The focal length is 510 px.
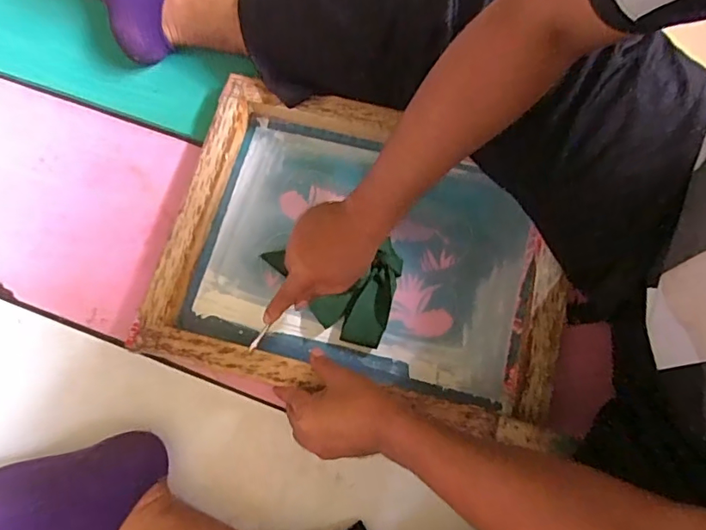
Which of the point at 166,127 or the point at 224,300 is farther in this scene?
the point at 166,127

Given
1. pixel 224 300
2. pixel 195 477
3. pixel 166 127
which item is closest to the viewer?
pixel 195 477

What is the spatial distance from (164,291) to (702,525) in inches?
20.66

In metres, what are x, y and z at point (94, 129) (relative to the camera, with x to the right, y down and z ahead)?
(-0.344, -0.180, 0.675)

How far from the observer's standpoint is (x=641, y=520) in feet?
1.032

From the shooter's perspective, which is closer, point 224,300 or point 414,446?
point 414,446

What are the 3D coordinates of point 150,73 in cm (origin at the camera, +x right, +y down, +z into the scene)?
(-27.2, -25.6, 68.1)

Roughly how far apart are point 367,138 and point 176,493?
47.1cm

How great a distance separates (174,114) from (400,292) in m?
0.382

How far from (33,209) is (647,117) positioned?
0.713m

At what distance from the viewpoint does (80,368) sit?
0.597 m

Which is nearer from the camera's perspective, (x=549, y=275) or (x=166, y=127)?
(x=549, y=275)

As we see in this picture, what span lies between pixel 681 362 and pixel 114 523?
531 millimetres

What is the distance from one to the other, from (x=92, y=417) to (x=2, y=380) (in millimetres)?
122

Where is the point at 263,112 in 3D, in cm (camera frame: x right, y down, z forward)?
(-11.5, -19.6, 65.6)

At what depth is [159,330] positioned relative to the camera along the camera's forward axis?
0.576 metres

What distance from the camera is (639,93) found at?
1.598ft

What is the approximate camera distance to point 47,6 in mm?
687

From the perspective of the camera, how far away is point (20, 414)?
23.05 inches

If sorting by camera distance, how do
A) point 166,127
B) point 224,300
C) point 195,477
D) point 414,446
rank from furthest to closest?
point 166,127, point 224,300, point 195,477, point 414,446

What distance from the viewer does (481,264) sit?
62.5 centimetres

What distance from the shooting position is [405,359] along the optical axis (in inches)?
23.78

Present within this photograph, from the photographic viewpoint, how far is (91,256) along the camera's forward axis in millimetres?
640
